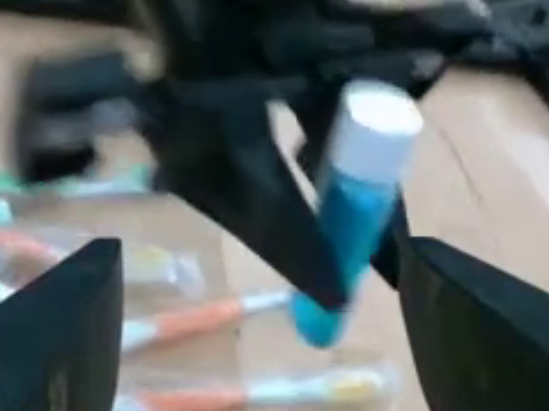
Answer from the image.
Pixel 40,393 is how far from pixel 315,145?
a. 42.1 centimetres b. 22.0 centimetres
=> b
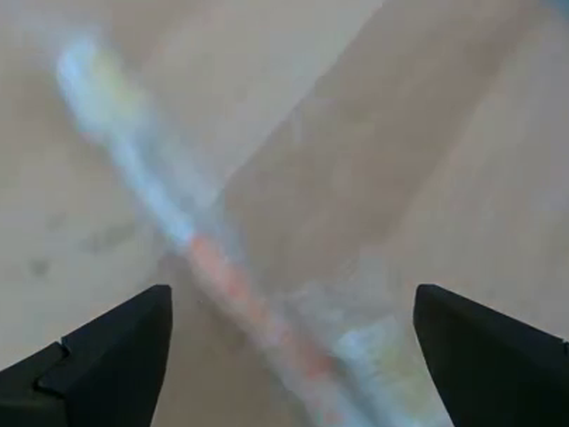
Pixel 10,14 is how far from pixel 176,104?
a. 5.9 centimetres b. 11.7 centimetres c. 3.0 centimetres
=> a
